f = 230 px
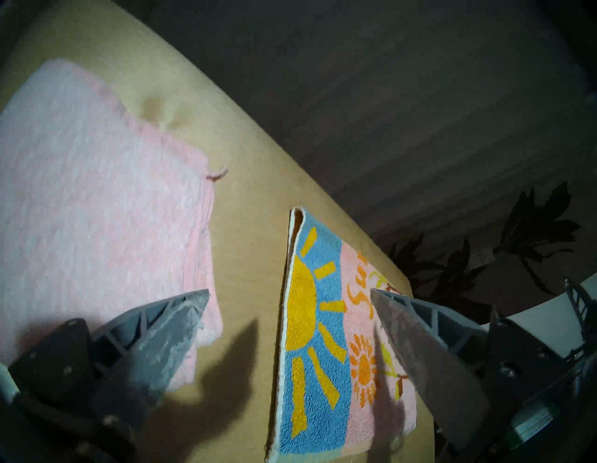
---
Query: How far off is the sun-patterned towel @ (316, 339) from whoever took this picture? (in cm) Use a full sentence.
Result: The camera is separated from the sun-patterned towel @ (316, 339) by 23.5 cm.
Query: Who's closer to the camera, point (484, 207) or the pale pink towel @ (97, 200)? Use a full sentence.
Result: In the comparison between point (484, 207) and the pale pink towel @ (97, 200), the closer to the camera is the pale pink towel @ (97, 200).
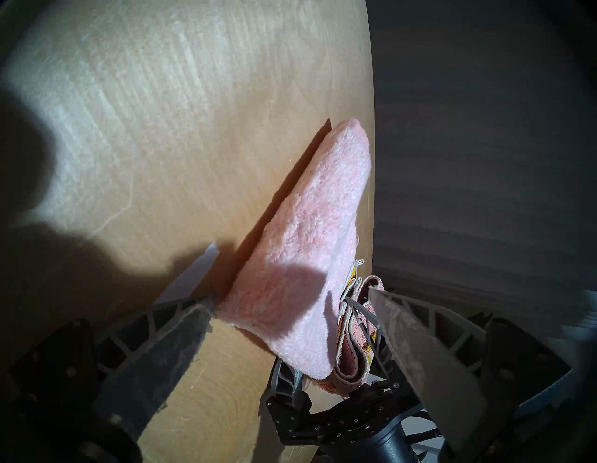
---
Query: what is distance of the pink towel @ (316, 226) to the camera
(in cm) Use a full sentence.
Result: The pink towel @ (316, 226) has a depth from the camera of 13.5 cm.
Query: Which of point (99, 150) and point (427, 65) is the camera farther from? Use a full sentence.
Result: Checking point (99, 150) against point (427, 65), the farther from the camera turns out to be point (427, 65).
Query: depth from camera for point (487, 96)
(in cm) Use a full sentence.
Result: Point (487, 96) appears at a camera distance of 60.1 cm.
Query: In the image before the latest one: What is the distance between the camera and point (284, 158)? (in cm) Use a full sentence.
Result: Point (284, 158) is at a depth of 36.2 cm.
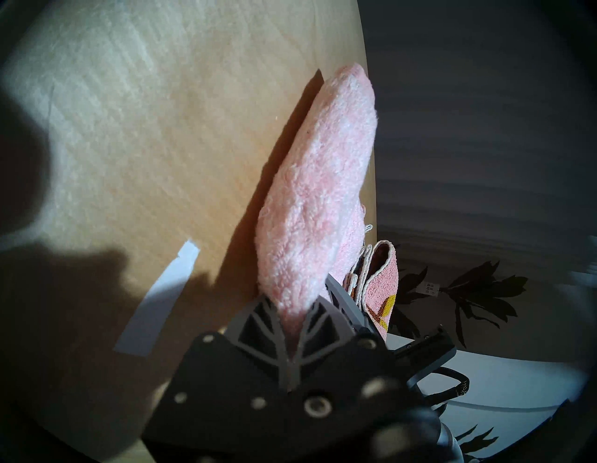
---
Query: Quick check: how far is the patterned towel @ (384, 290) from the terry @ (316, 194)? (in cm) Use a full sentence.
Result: The 3D distance between the patterned towel @ (384, 290) and the terry @ (316, 194) comes to 24.4 cm.
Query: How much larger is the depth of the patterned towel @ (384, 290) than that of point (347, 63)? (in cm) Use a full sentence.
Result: The distance from the camera to the patterned towel @ (384, 290) minus the distance to point (347, 63) comes out to 8.8 cm.
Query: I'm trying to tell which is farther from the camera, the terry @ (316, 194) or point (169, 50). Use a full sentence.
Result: Between point (169, 50) and the terry @ (316, 194), the one that lies farther from the camera is the terry @ (316, 194).
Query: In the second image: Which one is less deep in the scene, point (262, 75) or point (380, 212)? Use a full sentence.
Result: The nearer to the camera, of point (262, 75) and point (380, 212), is point (262, 75).
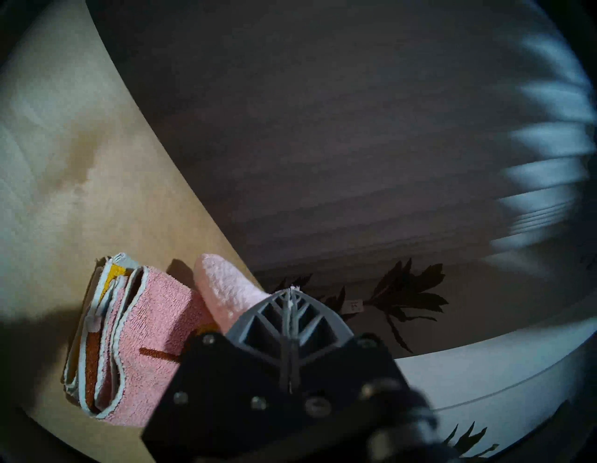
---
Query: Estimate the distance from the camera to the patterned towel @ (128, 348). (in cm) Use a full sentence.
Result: The depth of the patterned towel @ (128, 348) is 18.4 cm.
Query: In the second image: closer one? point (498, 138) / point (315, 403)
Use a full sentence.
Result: Out of point (498, 138) and point (315, 403), closest to the camera is point (315, 403).
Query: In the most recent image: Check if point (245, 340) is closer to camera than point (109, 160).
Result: Yep.
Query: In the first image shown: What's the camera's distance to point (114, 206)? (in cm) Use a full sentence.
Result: The depth of point (114, 206) is 13.7 cm.
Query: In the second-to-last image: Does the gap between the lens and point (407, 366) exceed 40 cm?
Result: Nope.
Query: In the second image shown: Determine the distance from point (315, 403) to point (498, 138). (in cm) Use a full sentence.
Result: Taking depth into account, point (315, 403) and point (498, 138) are 97.3 cm apart.
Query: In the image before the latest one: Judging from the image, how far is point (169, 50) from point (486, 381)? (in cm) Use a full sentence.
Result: Between point (169, 50) and point (486, 381), the distance is 123.6 cm.
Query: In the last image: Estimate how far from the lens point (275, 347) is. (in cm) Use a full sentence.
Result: The depth of point (275, 347) is 8.3 cm.
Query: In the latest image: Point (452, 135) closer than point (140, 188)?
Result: Nope.
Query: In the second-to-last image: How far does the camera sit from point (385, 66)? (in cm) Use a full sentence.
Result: Measured from the camera, point (385, 66) is 71.1 cm away.
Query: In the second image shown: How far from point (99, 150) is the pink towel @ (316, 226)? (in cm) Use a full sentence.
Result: A string stretched from the pink towel @ (316, 226) to point (99, 150) would measure 10.7 cm.
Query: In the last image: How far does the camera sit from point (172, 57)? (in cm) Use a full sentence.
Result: Seen from the camera, point (172, 57) lies at a depth of 66.5 cm.
